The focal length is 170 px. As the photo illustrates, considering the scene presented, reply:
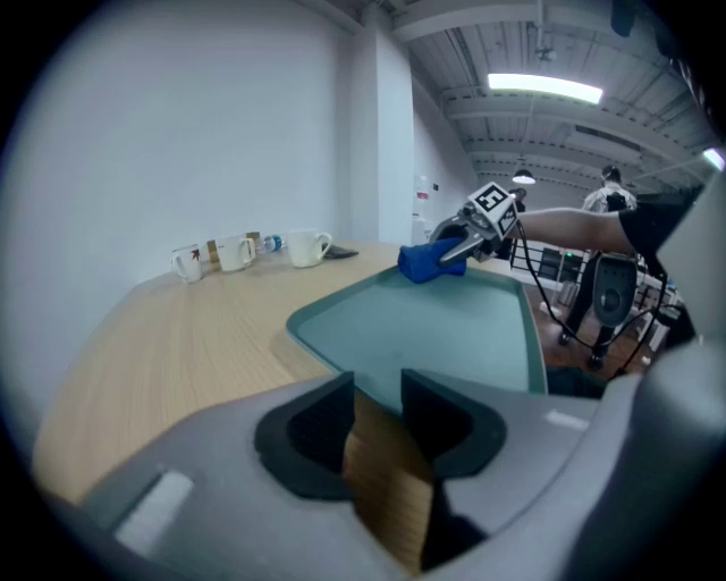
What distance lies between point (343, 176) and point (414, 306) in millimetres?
1150

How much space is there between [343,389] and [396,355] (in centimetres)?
6.8

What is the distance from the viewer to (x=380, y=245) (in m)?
0.696

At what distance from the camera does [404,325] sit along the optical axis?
18.8cm

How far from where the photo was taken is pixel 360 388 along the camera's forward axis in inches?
4.71

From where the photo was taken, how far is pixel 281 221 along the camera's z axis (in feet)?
2.756

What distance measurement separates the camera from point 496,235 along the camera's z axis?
0.269 m

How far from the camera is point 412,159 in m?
1.159

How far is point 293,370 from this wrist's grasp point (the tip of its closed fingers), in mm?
77

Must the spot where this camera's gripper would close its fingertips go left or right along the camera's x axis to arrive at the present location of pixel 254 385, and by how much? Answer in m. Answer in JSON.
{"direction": "left", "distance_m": 0.101}

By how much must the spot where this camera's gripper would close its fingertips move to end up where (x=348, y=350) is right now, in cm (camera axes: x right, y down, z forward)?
(-2.6, 0.5, 4.4)

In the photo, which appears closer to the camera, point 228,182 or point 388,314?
point 388,314

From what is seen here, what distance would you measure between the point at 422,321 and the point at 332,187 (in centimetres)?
111.0

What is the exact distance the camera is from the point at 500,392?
4.37 inches

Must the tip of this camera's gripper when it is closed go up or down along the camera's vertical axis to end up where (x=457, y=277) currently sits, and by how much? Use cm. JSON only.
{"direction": "up", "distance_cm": 7.6}

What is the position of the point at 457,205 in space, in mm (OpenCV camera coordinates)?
(1710, -1583, 2873)

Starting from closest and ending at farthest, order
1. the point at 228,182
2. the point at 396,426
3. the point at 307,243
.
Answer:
the point at 396,426 < the point at 307,243 < the point at 228,182

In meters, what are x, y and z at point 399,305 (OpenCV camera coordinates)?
(0.043, 0.024, 0.229)

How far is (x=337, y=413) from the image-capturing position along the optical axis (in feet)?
0.272

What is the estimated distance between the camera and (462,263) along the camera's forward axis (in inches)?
12.80

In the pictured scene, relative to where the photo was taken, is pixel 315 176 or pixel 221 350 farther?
pixel 315 176

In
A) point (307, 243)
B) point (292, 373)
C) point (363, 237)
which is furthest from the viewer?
point (363, 237)

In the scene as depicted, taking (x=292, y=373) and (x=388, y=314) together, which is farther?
(x=388, y=314)

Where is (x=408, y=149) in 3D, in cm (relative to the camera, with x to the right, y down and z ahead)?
(31.4, -108.6, 109.5)

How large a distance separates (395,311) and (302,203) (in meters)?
0.954

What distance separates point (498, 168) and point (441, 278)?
5.351 m

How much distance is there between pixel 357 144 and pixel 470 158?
12.809 feet
